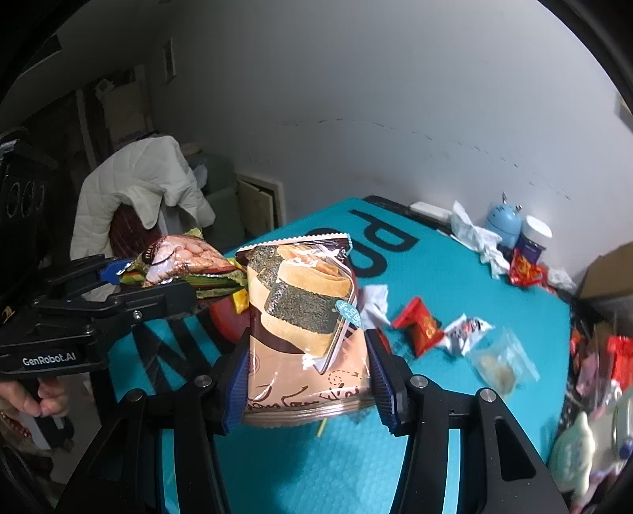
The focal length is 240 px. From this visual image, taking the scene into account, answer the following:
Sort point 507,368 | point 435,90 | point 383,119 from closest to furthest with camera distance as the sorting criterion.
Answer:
point 507,368, point 435,90, point 383,119

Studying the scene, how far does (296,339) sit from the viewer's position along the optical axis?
0.105 m

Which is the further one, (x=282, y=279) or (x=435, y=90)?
(x=435, y=90)

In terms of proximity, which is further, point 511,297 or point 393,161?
point 393,161

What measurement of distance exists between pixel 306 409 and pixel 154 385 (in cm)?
25.5

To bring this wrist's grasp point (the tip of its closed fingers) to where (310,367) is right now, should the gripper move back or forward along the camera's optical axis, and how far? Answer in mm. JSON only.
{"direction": "back", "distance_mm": 32}

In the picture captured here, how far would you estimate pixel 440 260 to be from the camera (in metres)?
0.398

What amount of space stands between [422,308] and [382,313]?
5.3 centimetres

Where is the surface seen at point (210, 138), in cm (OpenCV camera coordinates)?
(-61.3, -79.2, 122.3)

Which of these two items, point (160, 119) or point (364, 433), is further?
point (160, 119)

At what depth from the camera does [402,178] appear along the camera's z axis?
0.563 meters

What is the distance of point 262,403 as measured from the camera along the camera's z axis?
8.8cm

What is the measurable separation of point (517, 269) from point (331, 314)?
0.425m

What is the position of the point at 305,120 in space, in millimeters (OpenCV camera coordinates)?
(-21, -489, 690)

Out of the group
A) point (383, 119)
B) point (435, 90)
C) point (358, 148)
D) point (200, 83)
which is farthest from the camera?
point (200, 83)

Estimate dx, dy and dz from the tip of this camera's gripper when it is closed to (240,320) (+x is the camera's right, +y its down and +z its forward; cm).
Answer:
(-9.6, 2.9, 18.1)

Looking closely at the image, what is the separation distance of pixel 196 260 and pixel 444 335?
0.919 feet

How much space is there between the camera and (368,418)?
8.40 inches

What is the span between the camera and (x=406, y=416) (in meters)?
0.063

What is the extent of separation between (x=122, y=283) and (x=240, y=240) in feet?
3.790

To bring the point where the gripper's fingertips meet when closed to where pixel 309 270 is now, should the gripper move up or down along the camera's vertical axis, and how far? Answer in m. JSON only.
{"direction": "up", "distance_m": 0.037}

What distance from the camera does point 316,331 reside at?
0.107 metres

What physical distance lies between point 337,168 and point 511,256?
550mm

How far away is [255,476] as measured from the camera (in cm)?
16.6

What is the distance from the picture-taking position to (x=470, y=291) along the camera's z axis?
1.105 ft

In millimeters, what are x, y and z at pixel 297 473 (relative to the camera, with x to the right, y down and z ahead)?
(-14, 192, 171)

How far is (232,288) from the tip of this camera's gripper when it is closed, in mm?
56
